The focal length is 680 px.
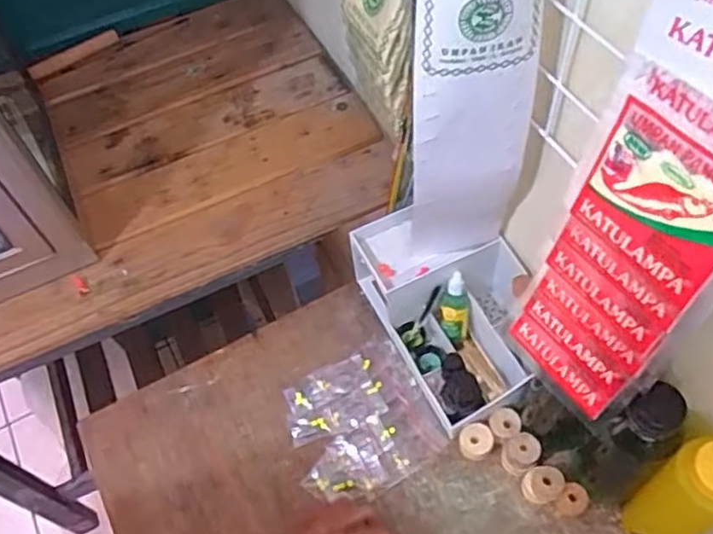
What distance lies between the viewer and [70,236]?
73.0 centimetres

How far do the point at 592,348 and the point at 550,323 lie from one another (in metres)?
0.04

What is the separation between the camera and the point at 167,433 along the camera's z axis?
737 mm

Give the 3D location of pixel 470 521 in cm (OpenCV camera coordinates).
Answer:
(11.3, 25.2, 66.7)

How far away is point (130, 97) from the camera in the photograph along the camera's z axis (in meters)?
0.91

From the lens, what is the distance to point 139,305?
0.74 m

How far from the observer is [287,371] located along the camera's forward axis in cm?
76.3

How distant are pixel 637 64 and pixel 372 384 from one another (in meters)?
0.45

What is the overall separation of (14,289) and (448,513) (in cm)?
51.5

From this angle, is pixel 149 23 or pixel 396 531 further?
pixel 149 23

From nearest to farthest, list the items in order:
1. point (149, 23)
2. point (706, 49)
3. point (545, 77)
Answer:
1. point (706, 49)
2. point (545, 77)
3. point (149, 23)

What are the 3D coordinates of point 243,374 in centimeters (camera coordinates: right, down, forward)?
(-12.7, 12.1, 76.5)

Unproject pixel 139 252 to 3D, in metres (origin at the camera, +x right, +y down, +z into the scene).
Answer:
(-0.246, -0.017, 0.768)

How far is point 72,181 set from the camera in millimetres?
841

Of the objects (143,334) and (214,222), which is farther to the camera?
(143,334)

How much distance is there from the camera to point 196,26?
95.8cm

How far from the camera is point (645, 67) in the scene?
0.38 meters

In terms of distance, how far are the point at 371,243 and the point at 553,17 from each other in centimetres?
34.3

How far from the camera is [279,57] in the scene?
3.030 ft

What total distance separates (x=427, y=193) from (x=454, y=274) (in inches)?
5.70

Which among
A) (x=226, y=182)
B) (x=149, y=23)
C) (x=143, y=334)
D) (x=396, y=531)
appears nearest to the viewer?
(x=396, y=531)

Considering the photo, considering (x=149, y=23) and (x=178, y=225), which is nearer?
(x=178, y=225)

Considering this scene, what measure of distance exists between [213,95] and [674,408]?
667 millimetres
